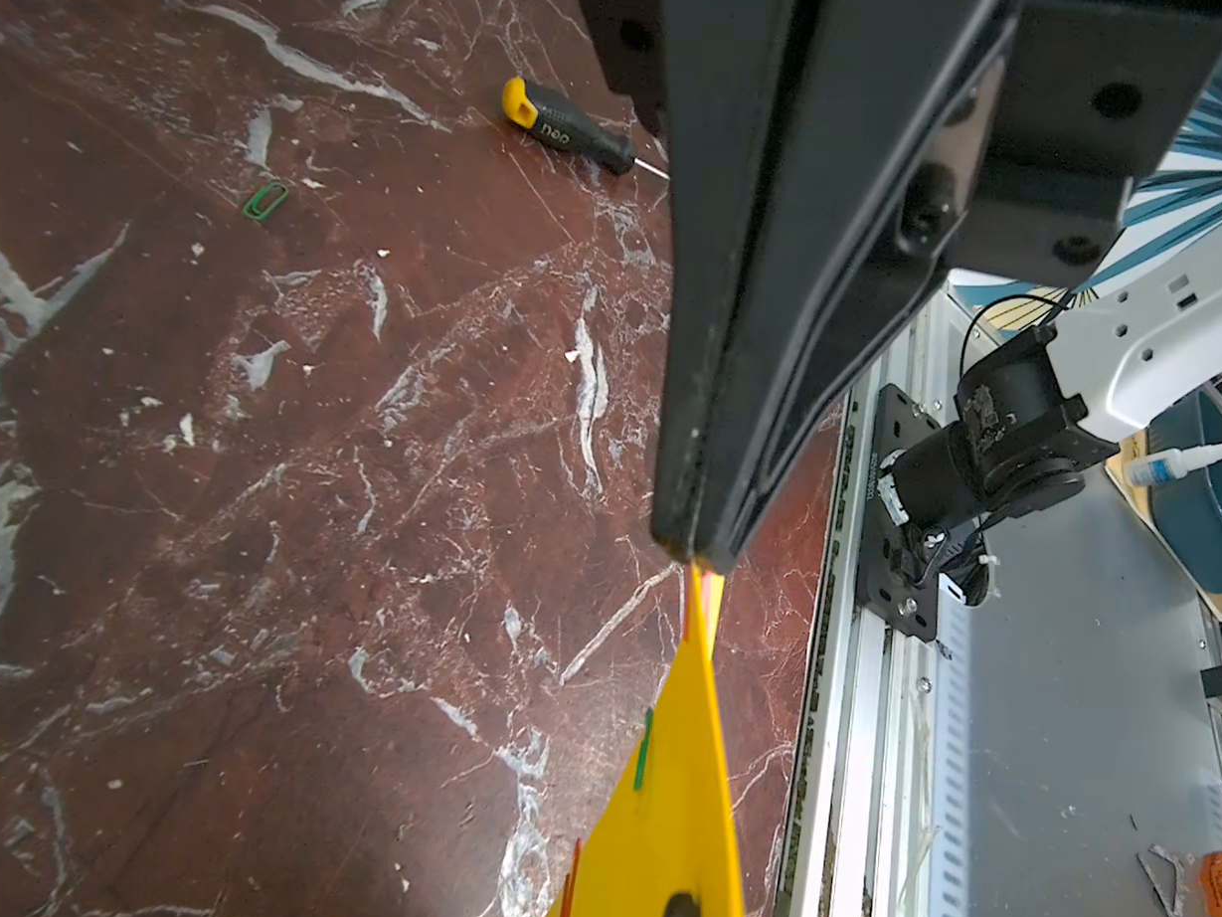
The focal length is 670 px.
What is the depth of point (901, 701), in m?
0.43
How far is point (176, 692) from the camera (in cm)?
22.1
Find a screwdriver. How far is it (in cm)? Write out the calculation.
Pixel: (539, 107)
Endpoints: (504, 89), (634, 167)
Size in the image = √((634 − 504)² + (167 − 89)²) = 152 px
True size ≈ 8.8 cm
Depth = focal length × true size / size in the image = 670 × 8.8 / 152 = 38.8 cm
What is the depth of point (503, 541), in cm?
30.9
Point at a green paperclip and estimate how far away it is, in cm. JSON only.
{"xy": [267, 199], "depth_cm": 29.9}
